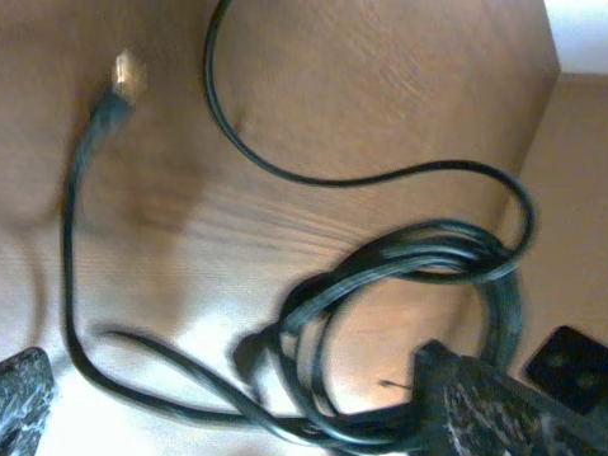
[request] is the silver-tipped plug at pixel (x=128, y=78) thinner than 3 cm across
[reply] yep
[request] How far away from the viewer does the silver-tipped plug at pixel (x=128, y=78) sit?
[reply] I'd say 0.21 m.
